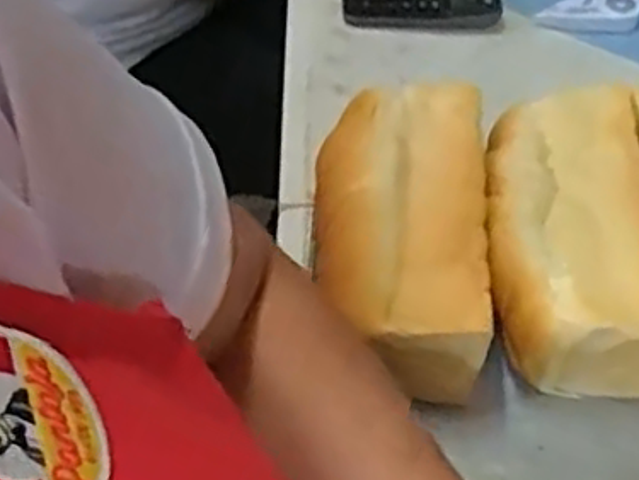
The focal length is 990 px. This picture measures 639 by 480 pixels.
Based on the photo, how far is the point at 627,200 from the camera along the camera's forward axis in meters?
0.637

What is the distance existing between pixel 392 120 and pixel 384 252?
12.0cm

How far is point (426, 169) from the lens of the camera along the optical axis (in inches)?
26.28

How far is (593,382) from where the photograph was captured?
0.619 m

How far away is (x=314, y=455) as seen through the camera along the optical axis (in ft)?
1.216

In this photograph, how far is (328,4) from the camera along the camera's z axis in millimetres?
887

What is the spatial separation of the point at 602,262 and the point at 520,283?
0.052m

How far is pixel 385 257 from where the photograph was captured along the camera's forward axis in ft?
2.026

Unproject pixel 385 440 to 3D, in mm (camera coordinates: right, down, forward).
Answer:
(25, 75, 367)

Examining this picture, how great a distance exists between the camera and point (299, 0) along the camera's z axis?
885 mm

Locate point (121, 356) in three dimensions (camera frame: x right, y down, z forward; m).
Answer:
(-0.053, 0.031, 0.266)

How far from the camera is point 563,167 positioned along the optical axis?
25.66 inches

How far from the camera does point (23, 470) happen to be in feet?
0.695

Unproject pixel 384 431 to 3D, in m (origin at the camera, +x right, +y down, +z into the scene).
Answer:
(0.025, 0.073, 0.370)
